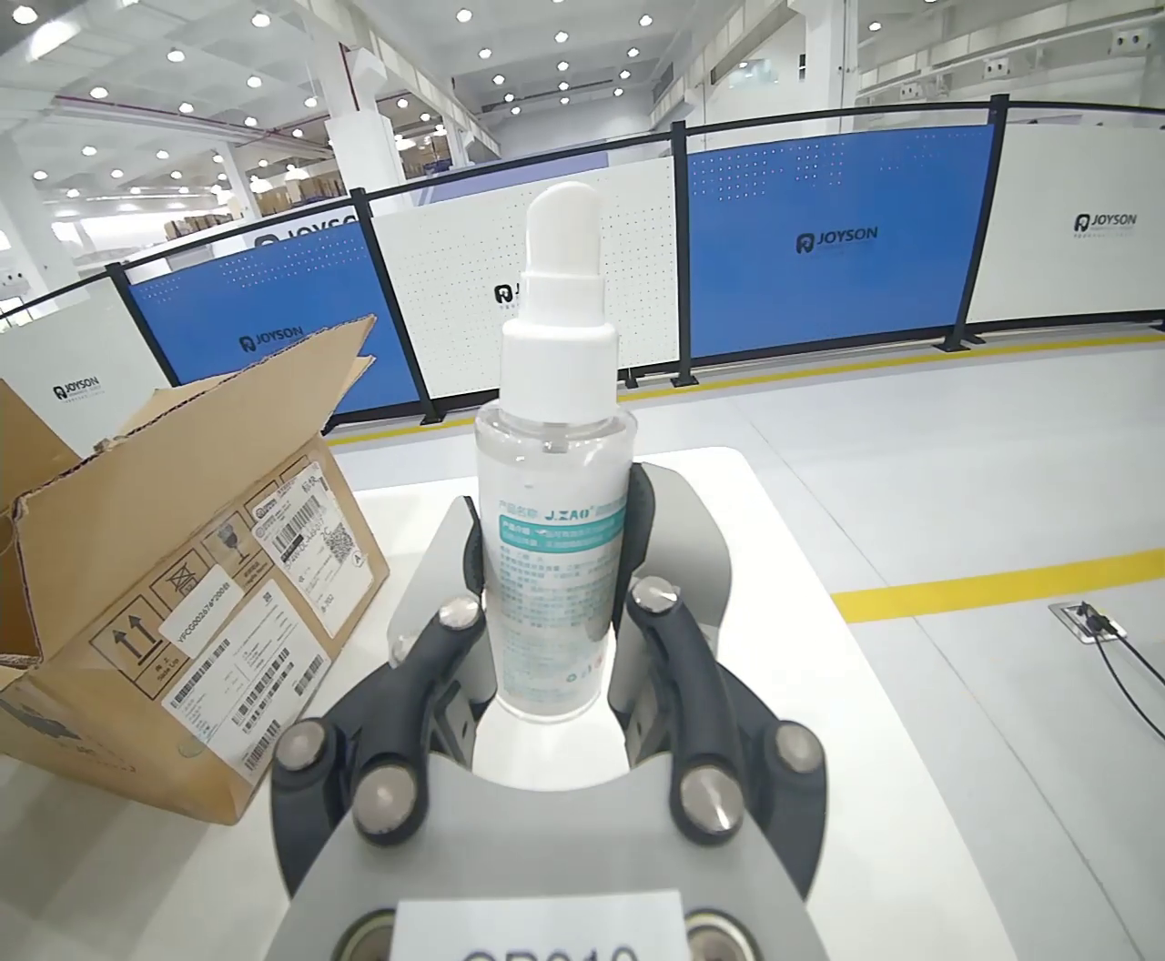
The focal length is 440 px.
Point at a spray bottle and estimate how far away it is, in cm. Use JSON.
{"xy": [556, 439], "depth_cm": 9.3}
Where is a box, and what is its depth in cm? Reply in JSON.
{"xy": [187, 579], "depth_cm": 24.1}
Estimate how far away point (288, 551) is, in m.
0.314
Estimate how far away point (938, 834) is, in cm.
19.8
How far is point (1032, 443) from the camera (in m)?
1.494
